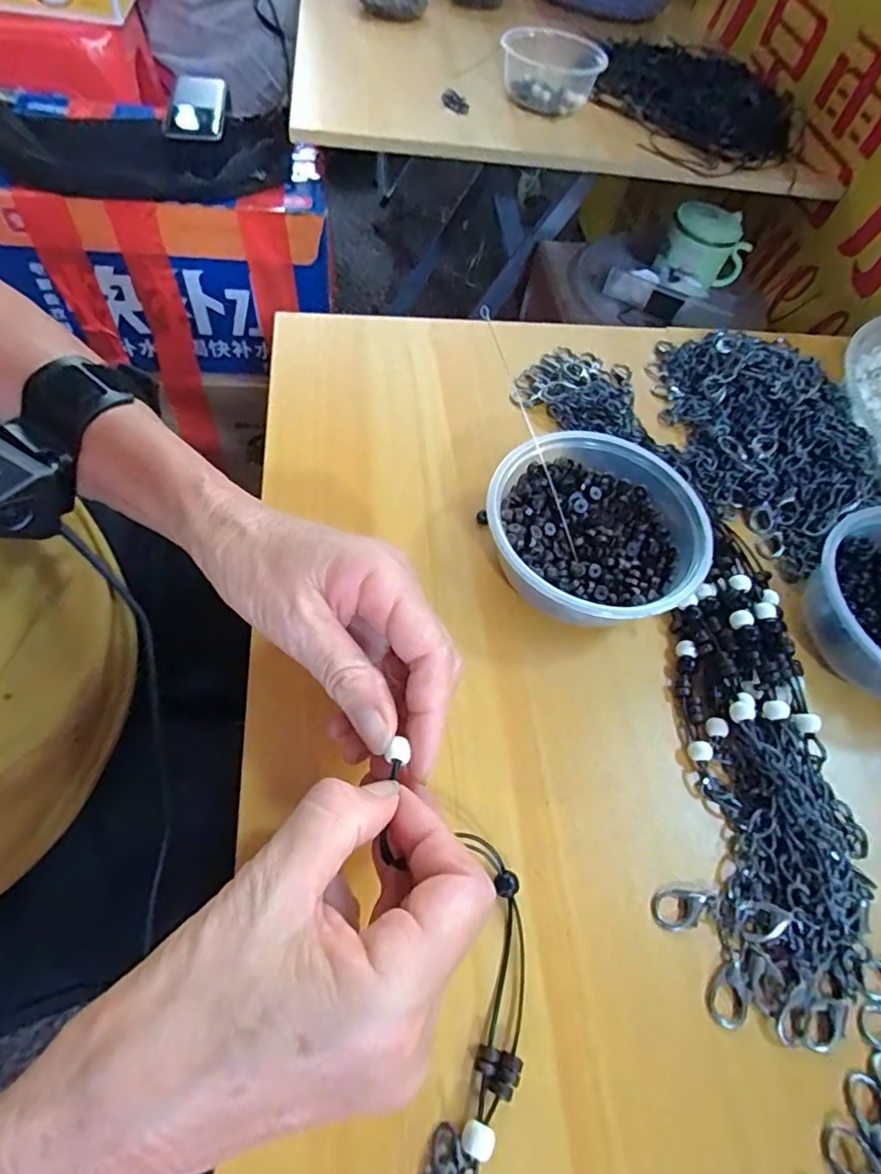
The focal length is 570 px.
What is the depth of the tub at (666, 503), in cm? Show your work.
Endpoints: (488, 527), (711, 527)
Physical size ≈ 11.8 cm
Apparent size = 711 − 488 = 223 px
Depth = focal length × physical size / apparent size = 570 × 11.8 / 223 = 30.2 cm
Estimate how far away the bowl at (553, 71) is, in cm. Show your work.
Endpoints: (503, 65), (607, 65)
Physical size ≈ 11.4 cm
Apparent size = 607 − 503 = 104 px
Depth = focal length × physical size / apparent size = 570 × 11.4 / 104 = 62.5 cm
